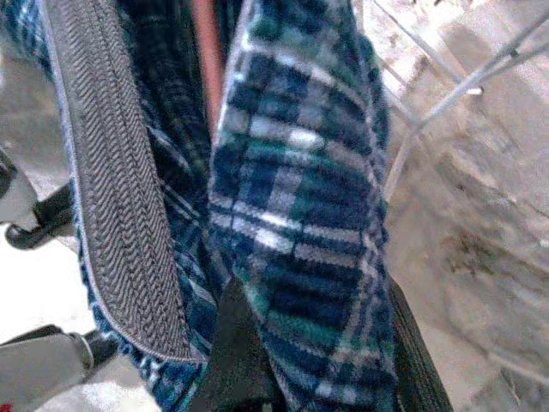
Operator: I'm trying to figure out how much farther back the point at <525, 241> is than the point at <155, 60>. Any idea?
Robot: around 86.8 centimeters
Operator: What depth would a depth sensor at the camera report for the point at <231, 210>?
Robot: around 6.6 centimeters
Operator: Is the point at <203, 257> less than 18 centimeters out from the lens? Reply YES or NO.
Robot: YES
